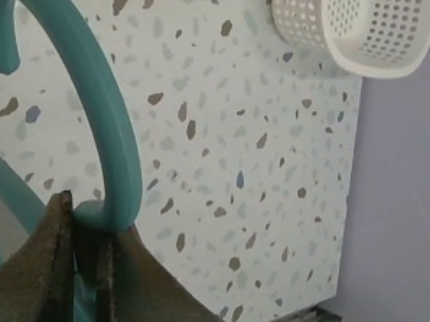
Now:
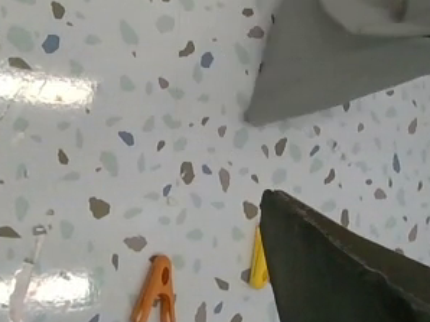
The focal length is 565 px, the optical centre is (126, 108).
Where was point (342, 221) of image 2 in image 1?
[177, 245]
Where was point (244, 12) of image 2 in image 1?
hidden
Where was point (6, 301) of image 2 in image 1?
out of view
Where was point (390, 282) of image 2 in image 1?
on the gripper
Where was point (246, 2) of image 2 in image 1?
hidden
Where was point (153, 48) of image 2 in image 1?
out of view
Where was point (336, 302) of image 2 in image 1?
on the gripper
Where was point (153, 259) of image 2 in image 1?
out of view
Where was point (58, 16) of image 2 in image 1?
out of view
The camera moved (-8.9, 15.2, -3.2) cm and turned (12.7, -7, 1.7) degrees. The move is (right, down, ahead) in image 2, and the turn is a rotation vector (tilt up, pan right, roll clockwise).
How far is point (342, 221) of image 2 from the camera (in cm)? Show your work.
In image 1: (177, 245)
Lens distortion: small
Corrected for the turn = (177, 245) rotated by (-12.7, 7, -1.7) degrees = (262, 389)
Parallax in y = 389 - 221 = 168 px
Pixels from centre = 389 - 108 = 281 px
Depth = (focal length * move down - pixels from centre * move ahead) / parallax = (565 * 15.2 - 281 * (-3.2)) / 168 = (8588 - (-899.2)) / 168 = 9487.2 / 168 = 56.5 cm
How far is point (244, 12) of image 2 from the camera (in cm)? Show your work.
In image 1: hidden, so can't triangulate
Estimated depth ~ 51.7 cm
